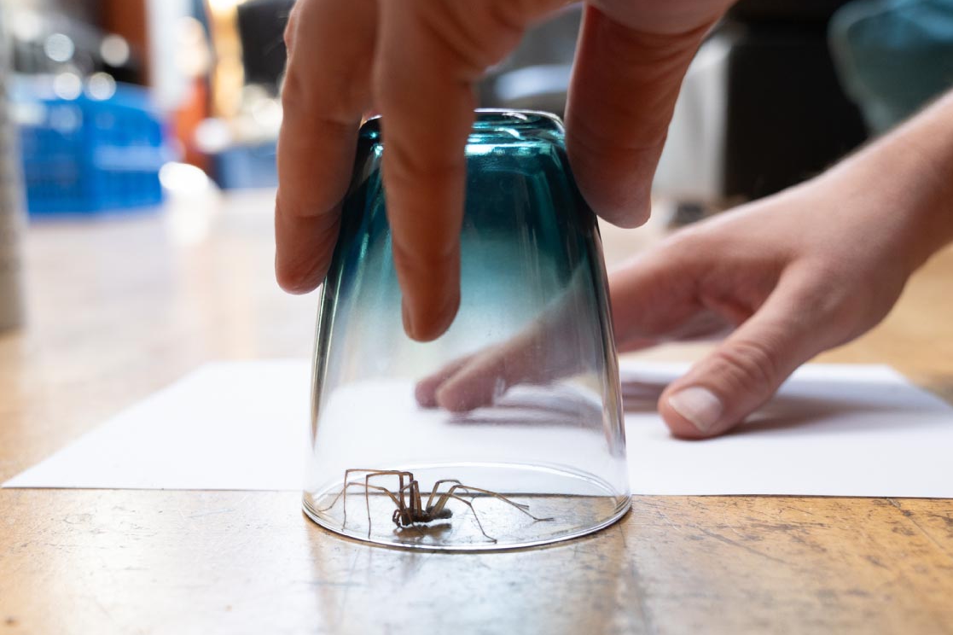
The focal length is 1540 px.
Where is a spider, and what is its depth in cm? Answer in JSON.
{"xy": [415, 503], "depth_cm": 38.5}
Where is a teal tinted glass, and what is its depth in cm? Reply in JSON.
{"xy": [478, 371], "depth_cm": 39.4}
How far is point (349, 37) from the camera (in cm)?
33.5
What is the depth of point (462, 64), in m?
0.325
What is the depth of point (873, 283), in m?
0.518
